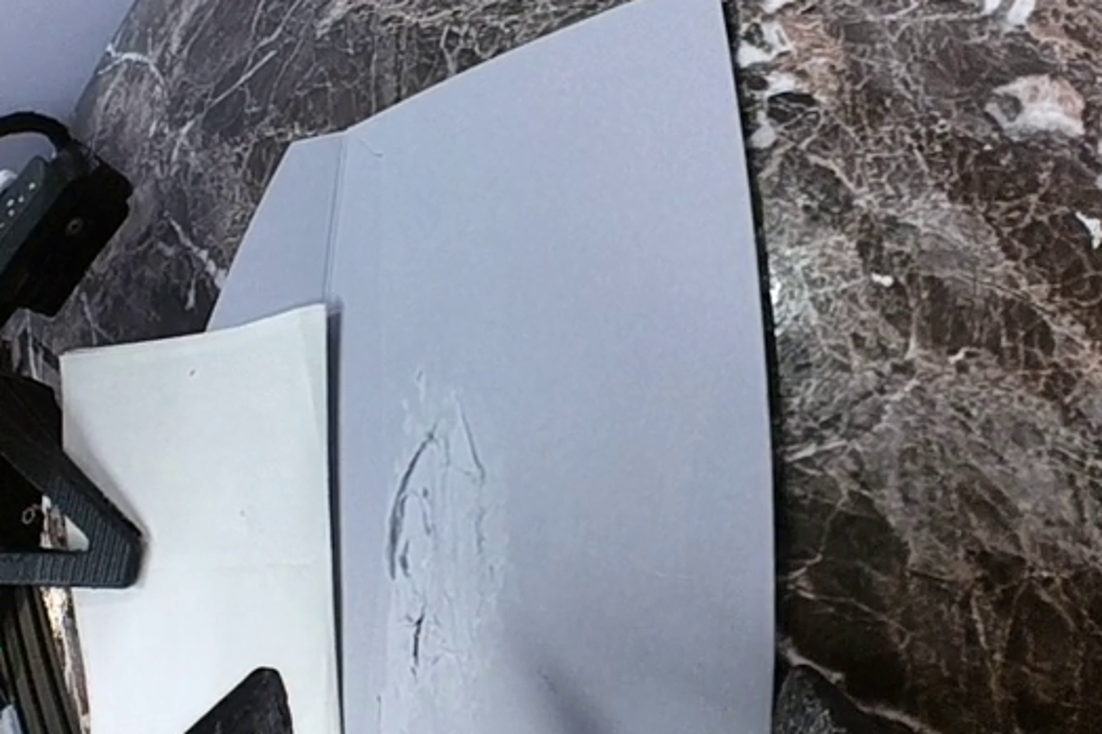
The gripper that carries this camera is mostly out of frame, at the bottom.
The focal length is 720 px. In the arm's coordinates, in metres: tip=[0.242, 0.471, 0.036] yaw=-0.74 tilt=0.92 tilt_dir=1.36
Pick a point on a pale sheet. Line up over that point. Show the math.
Pale sheet: at (200, 432)
Going straight down, the gripper lands at: (603, 688)
Offset right in the picture: about -0.109 m
Offset up in the picture: about 0.053 m
Picture right, in the arm's axes = (cos(yaw), sin(yaw)) = (cos(-0.74), sin(-0.74)) = (0.738, -0.674)
Picture up, in the arm's axes = (-sin(yaw), cos(yaw)) = (0.674, 0.738)
Move = offset right * picture right + offset up * picture up = -0.109 * (0.738, -0.674) + 0.053 * (0.674, 0.738) = (-0.045, 0.113) m
Goal = tip + move = (0.242, 0.471) + (-0.045, 0.113) = (0.197, 0.584) m
Distance to move = sqrt((-0.045)^2 + 0.113^2) = 0.122 m
Lined up before moving (within 0.02 m)? 0.122 >= 0.02, so no
